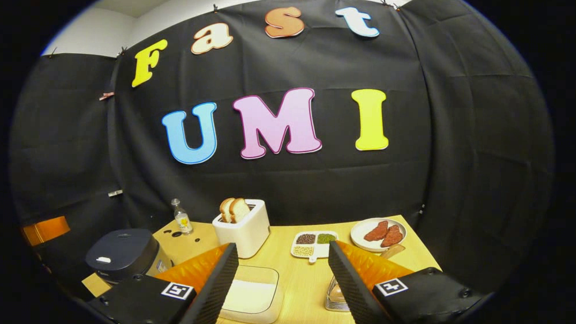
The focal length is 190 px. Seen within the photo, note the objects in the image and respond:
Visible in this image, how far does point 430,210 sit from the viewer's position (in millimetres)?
756

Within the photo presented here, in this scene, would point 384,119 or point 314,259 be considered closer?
point 314,259

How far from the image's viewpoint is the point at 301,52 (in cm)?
70.6

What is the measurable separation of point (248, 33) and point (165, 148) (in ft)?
2.594

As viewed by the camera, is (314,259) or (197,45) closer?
(314,259)

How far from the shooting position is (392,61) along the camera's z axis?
0.696 metres

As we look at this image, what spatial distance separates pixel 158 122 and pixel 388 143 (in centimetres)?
115.6

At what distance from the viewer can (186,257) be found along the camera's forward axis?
52.7 cm

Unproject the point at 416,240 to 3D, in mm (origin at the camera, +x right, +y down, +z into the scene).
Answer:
(442, 301, 459)

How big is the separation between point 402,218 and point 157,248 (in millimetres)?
870

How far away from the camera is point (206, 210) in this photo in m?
0.840

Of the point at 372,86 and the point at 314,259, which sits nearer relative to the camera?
the point at 314,259

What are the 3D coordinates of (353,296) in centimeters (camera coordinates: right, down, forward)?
(3.8, 8.5, 7.2)

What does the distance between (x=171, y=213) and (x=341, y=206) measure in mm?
884

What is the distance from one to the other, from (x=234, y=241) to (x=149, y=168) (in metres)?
0.641

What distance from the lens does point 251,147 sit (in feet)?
2.572

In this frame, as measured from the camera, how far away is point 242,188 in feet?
2.684

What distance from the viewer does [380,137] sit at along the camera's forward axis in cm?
76.4

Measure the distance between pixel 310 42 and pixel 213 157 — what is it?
77.4 cm

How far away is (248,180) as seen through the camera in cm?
81.1

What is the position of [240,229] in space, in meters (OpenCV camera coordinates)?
(-0.144, 0.233, 0.509)
